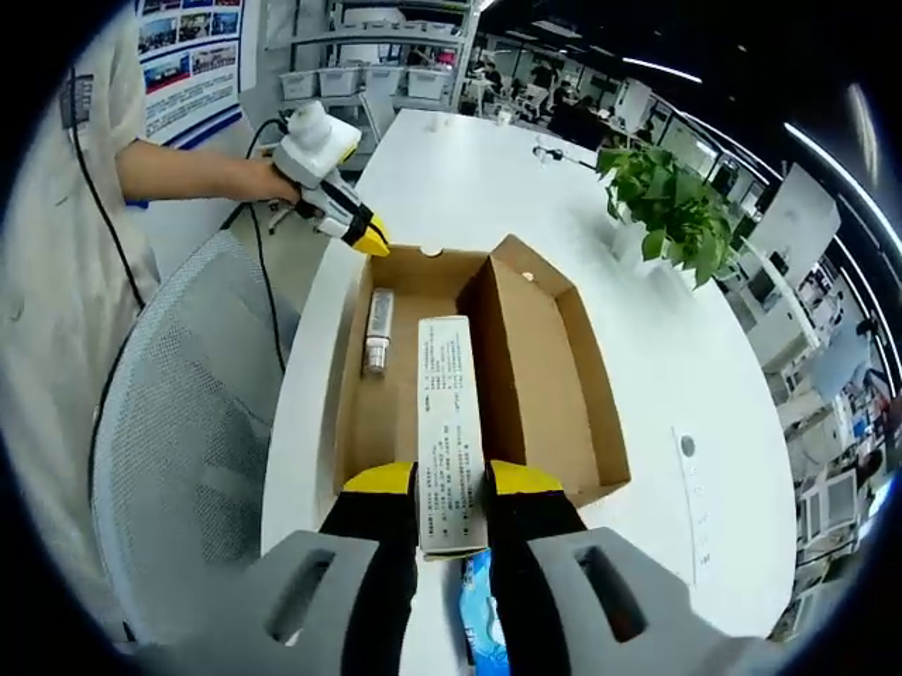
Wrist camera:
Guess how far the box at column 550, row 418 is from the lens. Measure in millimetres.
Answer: 283mm
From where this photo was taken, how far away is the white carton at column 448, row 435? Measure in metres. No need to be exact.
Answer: 0.12m
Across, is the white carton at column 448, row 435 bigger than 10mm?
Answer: yes
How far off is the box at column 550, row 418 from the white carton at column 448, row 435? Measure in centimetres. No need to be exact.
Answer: 20cm
